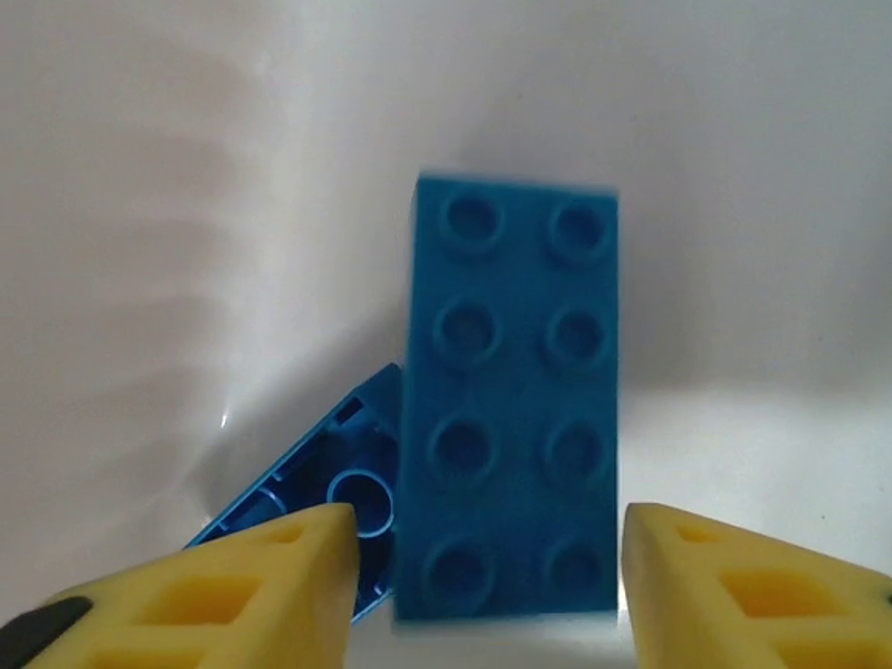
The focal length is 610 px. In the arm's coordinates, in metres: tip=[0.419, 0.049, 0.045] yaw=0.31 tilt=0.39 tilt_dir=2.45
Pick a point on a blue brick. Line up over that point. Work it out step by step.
Blue brick: pixel (466, 553)
Going straight down, the gripper lands at: (489, 533)
Gap right in the image ≈ -0.002 m
Gap up in the image ≈ 0.000 m
Image right, in the arm's axes = (cos(yaw), sin(yaw)) = (cos(0.31), sin(0.31)) = (0.952, 0.305)
Image up, in the arm's axes = (-sin(yaw), cos(yaw)) = (-0.305, 0.952)
Move = gap right × image right + gap up × image up = -0.002 × (0.952, 0.305) + 0.000 × (-0.305, 0.952) = (-0.002, -0.001) m
Target = tip + move = (0.419, 0.049) + (-0.002, -0.001) = (0.417, 0.048) m
Distance to move = √((-0.002)² + (-0.001)²) = 0.002 m
Lined up before moving (within 0.02 m)? 0.002 < 0.02, so yes
